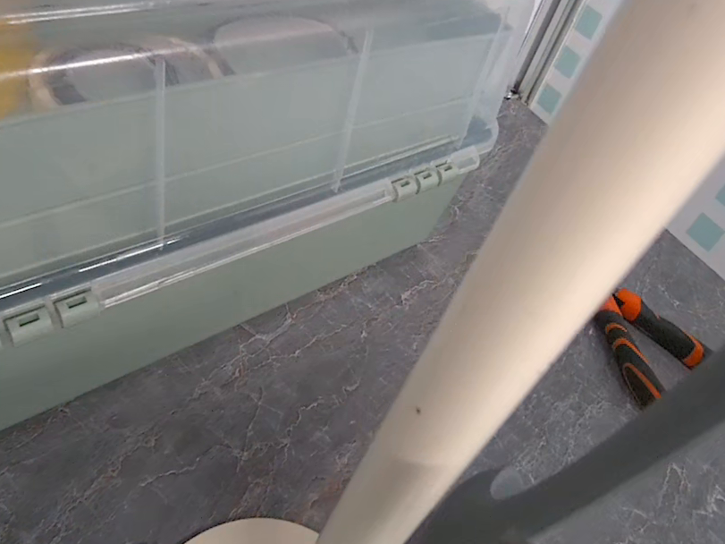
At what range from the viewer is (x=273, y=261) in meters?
0.347

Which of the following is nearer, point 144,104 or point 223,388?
point 144,104

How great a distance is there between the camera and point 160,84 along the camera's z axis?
233 millimetres

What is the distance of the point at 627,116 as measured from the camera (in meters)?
0.069

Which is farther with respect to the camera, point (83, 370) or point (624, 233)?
point (83, 370)

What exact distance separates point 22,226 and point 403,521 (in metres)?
0.189

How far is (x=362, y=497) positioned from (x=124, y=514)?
9.13 inches

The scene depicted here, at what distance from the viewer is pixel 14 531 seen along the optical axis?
293mm

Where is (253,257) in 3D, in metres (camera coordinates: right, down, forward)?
(-0.061, -0.008, 0.329)

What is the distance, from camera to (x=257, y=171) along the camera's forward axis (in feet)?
0.982

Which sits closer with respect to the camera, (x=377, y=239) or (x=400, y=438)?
(x=400, y=438)

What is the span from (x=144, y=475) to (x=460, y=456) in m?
0.266

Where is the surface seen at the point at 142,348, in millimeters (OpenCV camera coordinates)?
(-125, 40, 333)

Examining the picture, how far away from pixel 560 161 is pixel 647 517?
1.313 feet

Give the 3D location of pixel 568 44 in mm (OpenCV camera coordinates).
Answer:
(248, -261, 735)

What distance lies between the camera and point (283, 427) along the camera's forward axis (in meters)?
0.372

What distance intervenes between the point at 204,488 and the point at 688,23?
1.074ft

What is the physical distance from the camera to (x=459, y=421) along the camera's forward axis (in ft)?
0.347

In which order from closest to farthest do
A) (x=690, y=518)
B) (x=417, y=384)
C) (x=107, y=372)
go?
(x=417, y=384)
(x=107, y=372)
(x=690, y=518)

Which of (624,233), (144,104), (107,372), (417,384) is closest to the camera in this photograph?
(624,233)

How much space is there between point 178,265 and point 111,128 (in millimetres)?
75

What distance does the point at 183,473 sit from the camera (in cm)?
33.6

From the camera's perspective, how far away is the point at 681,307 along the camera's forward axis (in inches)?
22.09
